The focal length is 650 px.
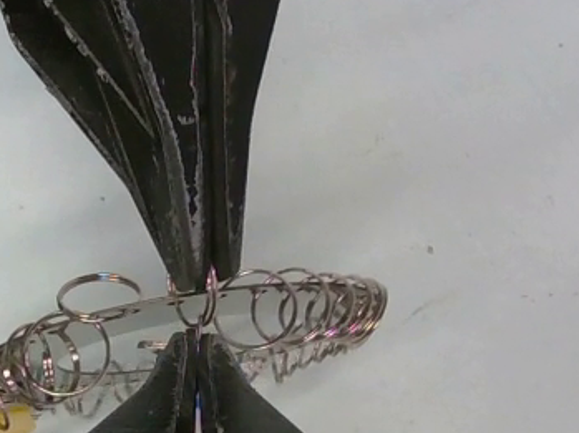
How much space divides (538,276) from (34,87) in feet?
0.96

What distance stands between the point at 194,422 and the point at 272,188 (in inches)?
10.48

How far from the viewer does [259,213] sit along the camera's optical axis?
0.34m

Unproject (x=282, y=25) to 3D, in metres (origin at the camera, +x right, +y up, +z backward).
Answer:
(-0.005, 0.113, -0.401)

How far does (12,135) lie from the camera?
0.33 meters

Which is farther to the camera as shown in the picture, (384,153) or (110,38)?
(384,153)

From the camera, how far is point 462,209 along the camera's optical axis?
37.9 cm

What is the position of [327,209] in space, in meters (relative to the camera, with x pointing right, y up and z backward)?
(0.020, 0.003, -0.357)

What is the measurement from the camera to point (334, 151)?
37.4 centimetres

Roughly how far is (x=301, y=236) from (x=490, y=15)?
210 mm

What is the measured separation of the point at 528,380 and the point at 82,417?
226 millimetres

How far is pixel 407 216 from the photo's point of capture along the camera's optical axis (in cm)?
36.9

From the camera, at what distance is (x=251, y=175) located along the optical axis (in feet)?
1.16

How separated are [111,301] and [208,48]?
8.01 inches

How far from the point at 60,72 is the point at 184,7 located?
50 mm

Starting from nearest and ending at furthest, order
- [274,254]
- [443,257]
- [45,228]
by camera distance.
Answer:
[45,228] → [274,254] → [443,257]

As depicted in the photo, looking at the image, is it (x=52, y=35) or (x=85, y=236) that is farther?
(x=85, y=236)

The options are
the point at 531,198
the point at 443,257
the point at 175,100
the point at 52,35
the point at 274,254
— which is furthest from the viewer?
the point at 531,198

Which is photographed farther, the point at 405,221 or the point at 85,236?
the point at 405,221

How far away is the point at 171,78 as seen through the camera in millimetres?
124

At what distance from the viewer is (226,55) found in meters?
0.13

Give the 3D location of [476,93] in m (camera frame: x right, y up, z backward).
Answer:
(0.112, 0.073, -0.417)

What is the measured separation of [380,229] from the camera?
36.1cm
